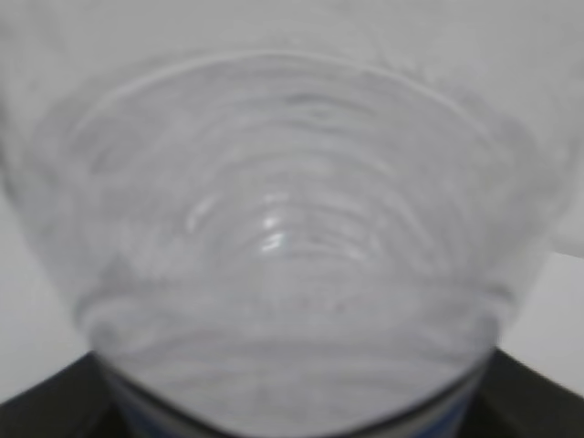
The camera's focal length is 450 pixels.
Prompt: what is distance of point (15, 318) to the camera
(in cm)
Response: Roughly 27.3 cm.

Prompt: What depth would a depth sensor at the camera report for point (16, 376) in cm?
Response: Roughly 24.1 cm.

Prompt: Guess how far point (59, 328) is from the lens. (in cm)
Response: Roughly 26.8 cm.

Prompt: Which one is more distant from the lens: point (15, 391) or point (7, 241)?
Response: Point (7, 241).

Prompt: Estimate the camera's range to point (544, 280). (in cm)
Response: Roughly 31.4 cm.

Prompt: Estimate the distance between the camera and point (544, 272). (in cm)
Response: Roughly 32.0 cm.

